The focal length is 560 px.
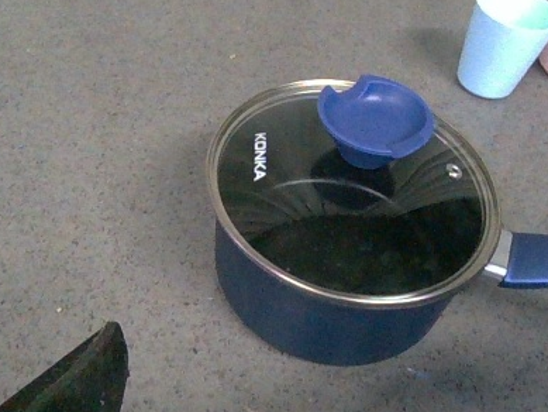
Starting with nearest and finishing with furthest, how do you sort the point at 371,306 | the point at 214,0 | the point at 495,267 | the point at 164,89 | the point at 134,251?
1. the point at 371,306
2. the point at 495,267
3. the point at 134,251
4. the point at 164,89
5. the point at 214,0

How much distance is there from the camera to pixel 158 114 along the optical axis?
18.39 inches

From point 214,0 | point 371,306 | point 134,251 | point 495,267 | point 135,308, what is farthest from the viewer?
point 214,0

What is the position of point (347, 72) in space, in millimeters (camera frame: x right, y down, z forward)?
(70, -126, 537)

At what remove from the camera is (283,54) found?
546 millimetres

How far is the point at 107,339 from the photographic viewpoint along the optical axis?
3.70 inches

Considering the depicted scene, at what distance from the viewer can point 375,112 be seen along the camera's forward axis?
0.977 ft

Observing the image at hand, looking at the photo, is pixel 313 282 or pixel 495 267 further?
pixel 495 267

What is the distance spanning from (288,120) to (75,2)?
1.123ft

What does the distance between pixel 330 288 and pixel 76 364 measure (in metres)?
0.19

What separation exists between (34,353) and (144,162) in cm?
16.5

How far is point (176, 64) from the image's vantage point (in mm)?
517

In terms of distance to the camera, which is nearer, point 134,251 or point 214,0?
point 134,251

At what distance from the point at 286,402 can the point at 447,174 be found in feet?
0.53

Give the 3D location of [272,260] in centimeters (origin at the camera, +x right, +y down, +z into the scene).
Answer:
(0.0, 2.7, 27.4)

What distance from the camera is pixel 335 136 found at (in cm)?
27.2

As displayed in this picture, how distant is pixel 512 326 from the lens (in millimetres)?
360

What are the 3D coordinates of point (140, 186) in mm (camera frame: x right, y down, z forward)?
(-96, -13, 410)

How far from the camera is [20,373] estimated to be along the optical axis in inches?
12.01

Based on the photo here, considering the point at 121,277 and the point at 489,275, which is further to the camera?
the point at 121,277

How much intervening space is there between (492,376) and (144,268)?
0.745 feet

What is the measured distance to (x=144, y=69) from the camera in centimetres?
50.7

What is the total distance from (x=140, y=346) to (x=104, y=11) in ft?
1.23
